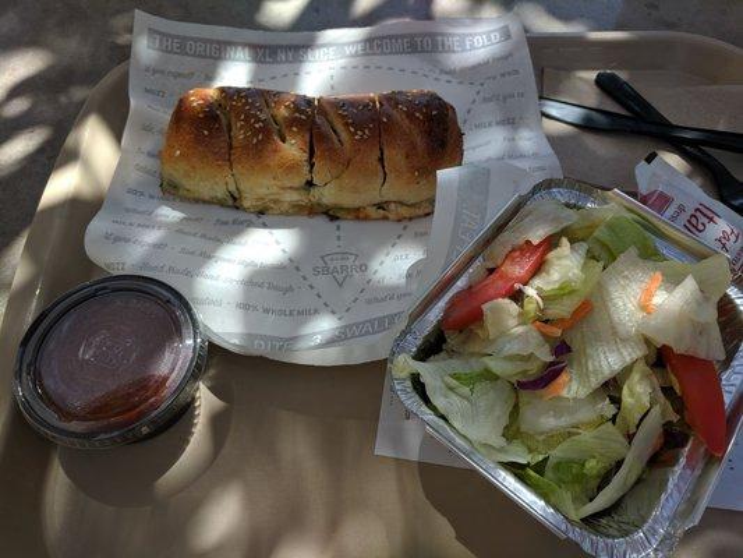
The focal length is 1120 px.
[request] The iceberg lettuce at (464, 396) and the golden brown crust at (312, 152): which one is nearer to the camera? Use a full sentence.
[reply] Of the iceberg lettuce at (464, 396) and the golden brown crust at (312, 152), the shallower in depth is the iceberg lettuce.
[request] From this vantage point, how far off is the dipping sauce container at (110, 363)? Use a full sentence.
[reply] In this image, the depth of the dipping sauce container at (110, 363) is roughly 0.573m.
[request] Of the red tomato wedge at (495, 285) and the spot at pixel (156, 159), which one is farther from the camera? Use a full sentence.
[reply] Of the spot at pixel (156, 159) and the red tomato wedge at (495, 285), the camera is farther from the spot at pixel (156, 159).
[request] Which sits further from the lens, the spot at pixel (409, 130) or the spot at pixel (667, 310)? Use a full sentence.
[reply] Comparing the spot at pixel (667, 310) with the spot at pixel (409, 130), the object at greater depth is the spot at pixel (409, 130).
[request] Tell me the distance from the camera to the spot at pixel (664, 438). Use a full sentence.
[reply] The spot at pixel (664, 438) has a depth from the camera of 0.531m.
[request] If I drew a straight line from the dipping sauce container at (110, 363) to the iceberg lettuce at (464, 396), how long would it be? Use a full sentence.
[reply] The estimated distance from the iceberg lettuce at (464, 396) to the dipping sauce container at (110, 363) is 0.183m.
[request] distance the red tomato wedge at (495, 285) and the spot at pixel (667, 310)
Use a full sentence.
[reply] Going straight from the red tomato wedge at (495, 285) to the spot at pixel (667, 310) covers 0.085m.
